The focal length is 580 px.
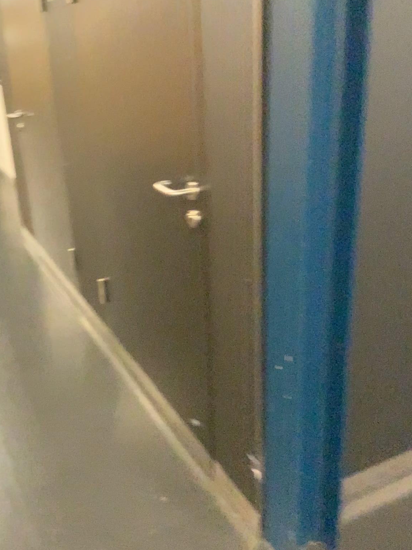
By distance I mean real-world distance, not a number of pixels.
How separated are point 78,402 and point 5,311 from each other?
1.12m

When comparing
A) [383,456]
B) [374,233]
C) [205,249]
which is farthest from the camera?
[383,456]

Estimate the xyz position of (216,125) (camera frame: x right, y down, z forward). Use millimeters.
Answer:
(26, -392, 1500)

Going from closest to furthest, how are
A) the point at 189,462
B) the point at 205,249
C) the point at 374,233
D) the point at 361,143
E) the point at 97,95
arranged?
the point at 361,143
the point at 374,233
the point at 205,249
the point at 189,462
the point at 97,95

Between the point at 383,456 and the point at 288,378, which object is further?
the point at 383,456

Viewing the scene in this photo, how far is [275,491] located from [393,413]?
1.71ft

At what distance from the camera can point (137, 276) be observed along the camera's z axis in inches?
90.4

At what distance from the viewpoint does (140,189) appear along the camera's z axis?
209cm

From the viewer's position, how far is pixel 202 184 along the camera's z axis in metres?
1.64

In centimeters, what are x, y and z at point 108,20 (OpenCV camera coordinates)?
(-35, -91, 203)

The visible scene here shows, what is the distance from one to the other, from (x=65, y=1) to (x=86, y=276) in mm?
1338

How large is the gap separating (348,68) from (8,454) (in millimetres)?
1774

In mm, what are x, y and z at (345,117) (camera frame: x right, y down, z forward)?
(317, -359, 1310)

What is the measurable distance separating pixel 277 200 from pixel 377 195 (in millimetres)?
366

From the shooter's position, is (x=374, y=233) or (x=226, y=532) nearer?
(x=374, y=233)

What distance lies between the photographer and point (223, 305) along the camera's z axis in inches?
65.2

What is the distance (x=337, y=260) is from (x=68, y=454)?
130 centimetres

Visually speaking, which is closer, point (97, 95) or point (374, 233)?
point (374, 233)

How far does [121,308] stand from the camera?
258 cm

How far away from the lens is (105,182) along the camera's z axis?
2437 mm

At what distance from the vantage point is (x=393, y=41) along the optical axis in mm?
1403

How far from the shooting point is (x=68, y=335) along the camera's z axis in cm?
303

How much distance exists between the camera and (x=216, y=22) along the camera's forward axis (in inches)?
54.4
